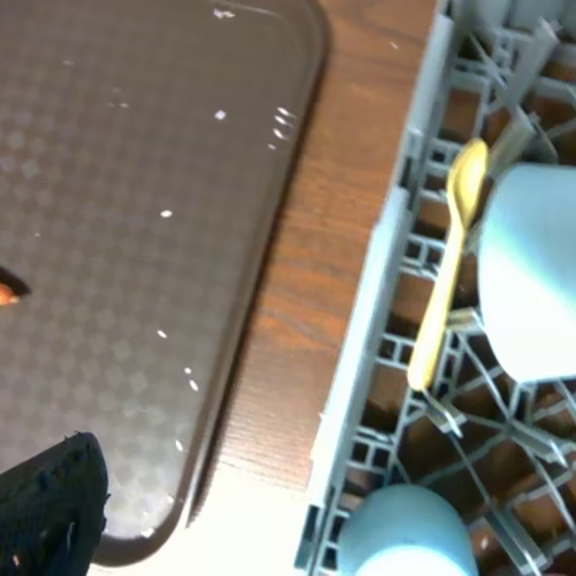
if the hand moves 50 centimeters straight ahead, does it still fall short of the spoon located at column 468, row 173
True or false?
false
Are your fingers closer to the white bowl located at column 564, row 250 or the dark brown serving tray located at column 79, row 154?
The closer one is the white bowl.
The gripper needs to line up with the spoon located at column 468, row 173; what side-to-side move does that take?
Close to 7.2 centimeters right.
